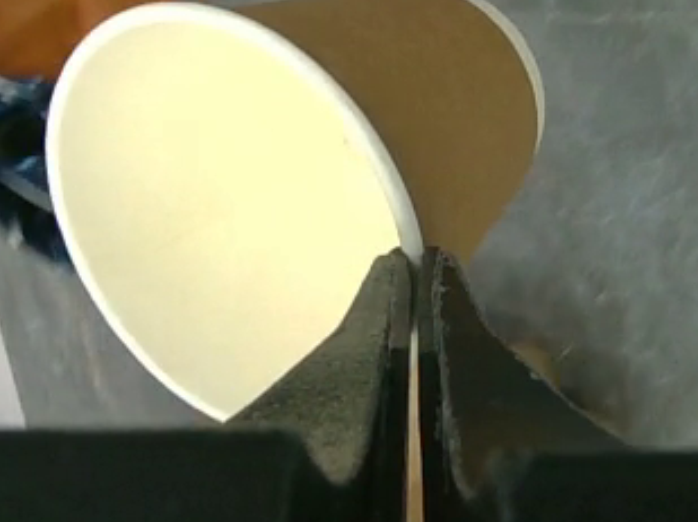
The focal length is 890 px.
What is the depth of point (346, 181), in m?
0.211
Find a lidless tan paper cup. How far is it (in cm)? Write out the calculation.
Position in the image: (242, 154)
Endpoints: (80, 277), (489, 6)
Apparent size = sqrt((489 - 80)^2 + (277 - 6)^2) = 491 px
Real size ≈ 11.0 cm
Depth = focal length * real size / apparent size = 890 * 11.0 / 491 = 19.9 cm
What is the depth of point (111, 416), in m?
0.616
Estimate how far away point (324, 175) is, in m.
0.211
